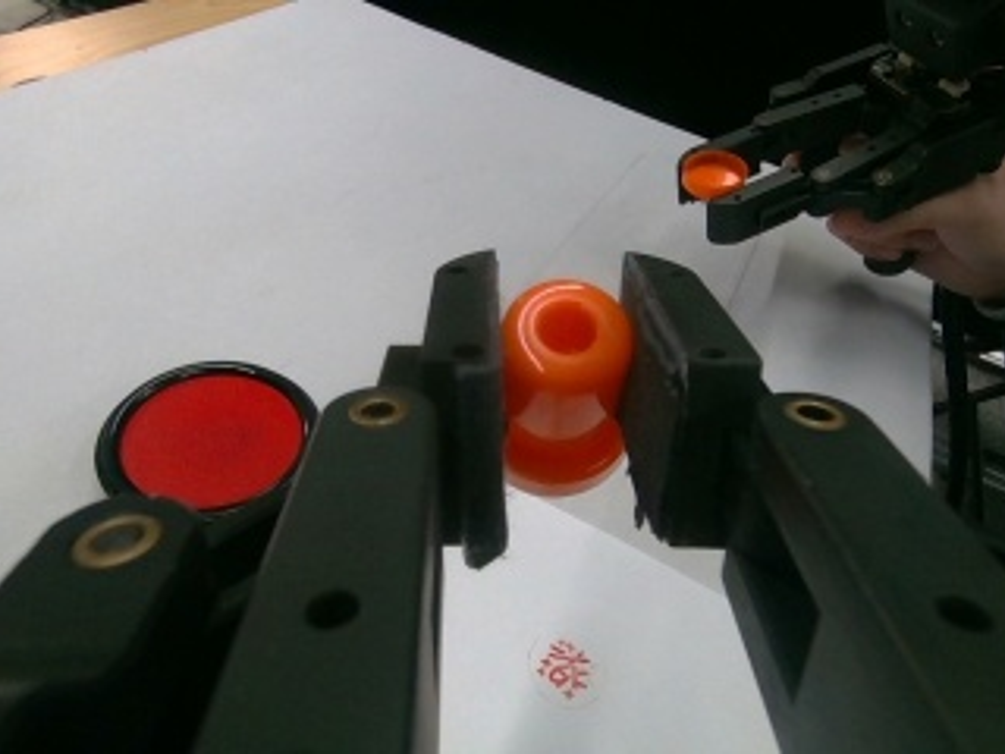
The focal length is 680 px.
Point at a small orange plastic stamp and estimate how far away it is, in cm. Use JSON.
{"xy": [563, 322], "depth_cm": 9.5}
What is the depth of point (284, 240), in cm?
31.8
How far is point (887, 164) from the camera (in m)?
0.272
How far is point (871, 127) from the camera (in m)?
0.303
